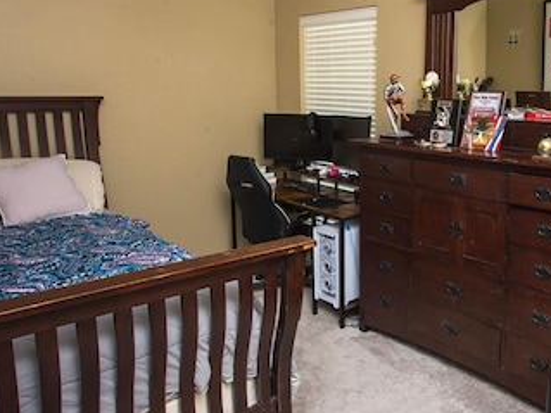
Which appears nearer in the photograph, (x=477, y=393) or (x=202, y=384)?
(x=202, y=384)

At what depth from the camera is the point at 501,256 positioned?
2.25 meters

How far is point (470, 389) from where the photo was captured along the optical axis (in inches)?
96.3

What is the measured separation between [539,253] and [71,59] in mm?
3053

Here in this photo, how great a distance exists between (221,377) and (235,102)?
2790 millimetres

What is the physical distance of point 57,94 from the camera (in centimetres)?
364

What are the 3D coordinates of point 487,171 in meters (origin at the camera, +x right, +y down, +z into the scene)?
(0.95, -0.15, 2.25)

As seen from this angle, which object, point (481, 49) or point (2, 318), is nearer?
point (2, 318)

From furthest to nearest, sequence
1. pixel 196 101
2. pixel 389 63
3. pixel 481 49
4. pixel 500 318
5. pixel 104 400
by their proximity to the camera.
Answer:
pixel 196 101, pixel 389 63, pixel 481 49, pixel 500 318, pixel 104 400

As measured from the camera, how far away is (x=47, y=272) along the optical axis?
2158 mm

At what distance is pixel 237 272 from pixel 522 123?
4.96 ft

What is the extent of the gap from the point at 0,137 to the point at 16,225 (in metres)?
0.76

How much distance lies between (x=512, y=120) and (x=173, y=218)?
2.63 metres

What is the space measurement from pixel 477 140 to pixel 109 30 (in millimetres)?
2535

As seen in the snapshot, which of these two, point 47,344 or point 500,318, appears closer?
point 47,344

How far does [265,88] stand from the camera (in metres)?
4.41

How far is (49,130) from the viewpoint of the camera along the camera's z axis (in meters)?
3.57

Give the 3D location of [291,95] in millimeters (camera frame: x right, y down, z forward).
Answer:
(142, -894, 4313)

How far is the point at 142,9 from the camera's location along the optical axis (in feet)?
12.5

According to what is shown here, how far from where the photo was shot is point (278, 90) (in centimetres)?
444

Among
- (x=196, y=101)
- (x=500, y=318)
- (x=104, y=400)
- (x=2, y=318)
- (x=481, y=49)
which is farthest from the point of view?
(x=196, y=101)

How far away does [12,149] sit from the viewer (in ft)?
11.4

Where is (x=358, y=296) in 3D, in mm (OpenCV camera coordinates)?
(525, 558, 3290)
